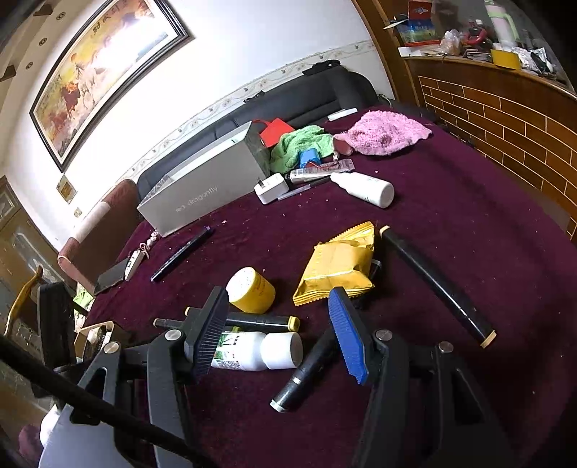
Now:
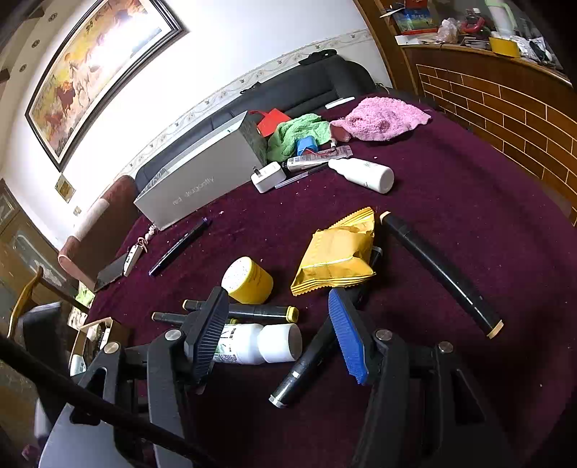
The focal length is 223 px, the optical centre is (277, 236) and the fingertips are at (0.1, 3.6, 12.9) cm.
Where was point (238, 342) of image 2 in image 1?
[241, 349]
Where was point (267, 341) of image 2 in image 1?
[269, 348]
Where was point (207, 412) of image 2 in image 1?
[208, 416]
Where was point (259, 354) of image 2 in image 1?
[261, 360]
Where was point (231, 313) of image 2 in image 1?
[234, 321]
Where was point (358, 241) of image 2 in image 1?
[358, 254]
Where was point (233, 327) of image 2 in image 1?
[236, 335]
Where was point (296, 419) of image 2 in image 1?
[297, 423]
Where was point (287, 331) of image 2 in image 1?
[289, 339]
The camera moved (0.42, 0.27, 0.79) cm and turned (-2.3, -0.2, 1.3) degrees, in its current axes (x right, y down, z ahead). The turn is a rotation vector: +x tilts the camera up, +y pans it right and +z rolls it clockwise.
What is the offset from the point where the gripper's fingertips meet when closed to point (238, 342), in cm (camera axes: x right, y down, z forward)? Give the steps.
In image 1: (241, 349)
Lens distortion: too large to triangulate
Depth by eye ≈ 15.1 cm
Right of the camera ≈ -2.9 cm
Down from the camera ≈ 7.9 cm
From the fingertips = (right, down, depth) − fingertips = (-2.9, 7.9, 15.1) − (0.1, 3.6, 12.9) = (-3.0, 4.3, 2.2) cm
Between the fingers? no
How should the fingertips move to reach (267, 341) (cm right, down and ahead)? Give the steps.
In image 1: (269, 348)
Lens distortion: small
Corrected for the turn = (269, 348) rotated by (2.3, 0.2, -1.3) degrees = (272, 337)
Parallax in x = 272 − 267 = 5 px, too small to triangulate
Depth by eye ≈ 14.3 cm
Right of the camera ≈ -0.7 cm
Down from the camera ≈ 7.3 cm
From the fingertips = (right, down, depth) − fingertips = (-0.7, 7.3, 14.3) − (0.1, 3.6, 12.9) = (-0.8, 3.7, 1.4) cm
Between the fingers? no
